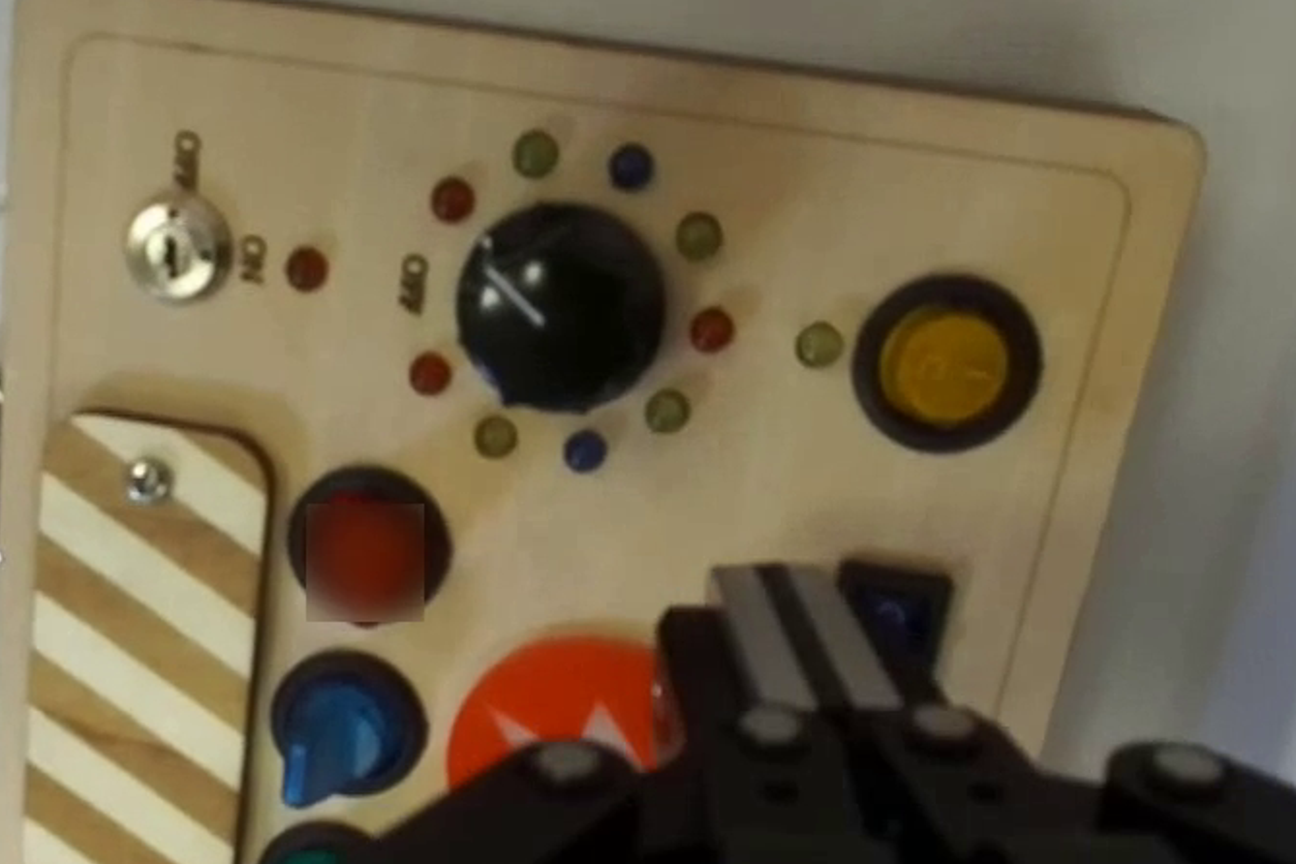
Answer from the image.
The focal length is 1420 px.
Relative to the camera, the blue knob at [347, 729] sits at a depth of 20 centimetres.
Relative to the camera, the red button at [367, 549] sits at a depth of 19 centimetres.
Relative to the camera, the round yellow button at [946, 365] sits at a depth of 18 centimetres.
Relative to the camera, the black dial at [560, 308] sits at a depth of 17 centimetres.
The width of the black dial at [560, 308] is 3 centimetres.
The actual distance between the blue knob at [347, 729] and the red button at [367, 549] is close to 3 centimetres.
